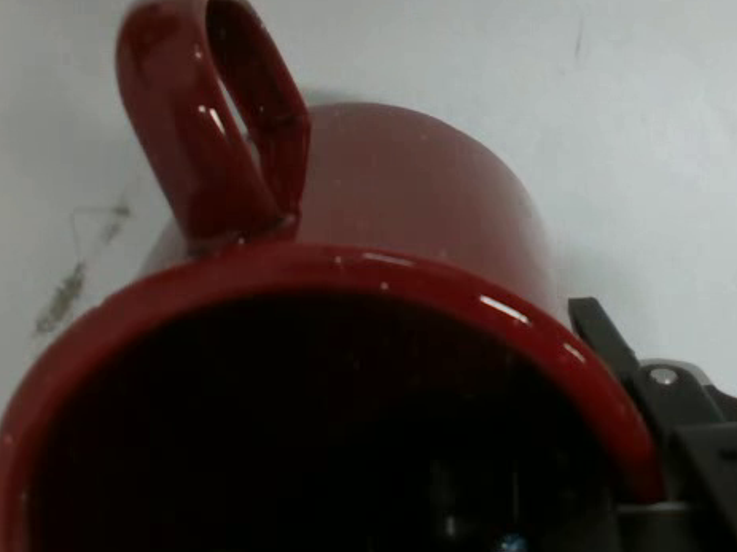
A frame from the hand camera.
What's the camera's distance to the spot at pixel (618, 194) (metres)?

0.218 metres

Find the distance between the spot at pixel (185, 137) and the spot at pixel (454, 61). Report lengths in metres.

0.107 metres

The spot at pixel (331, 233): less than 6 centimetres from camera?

no

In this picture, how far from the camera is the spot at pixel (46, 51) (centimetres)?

21.4 centimetres

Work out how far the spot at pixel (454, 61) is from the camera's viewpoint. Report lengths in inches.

8.4 inches

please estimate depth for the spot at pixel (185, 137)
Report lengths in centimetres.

12.0 centimetres

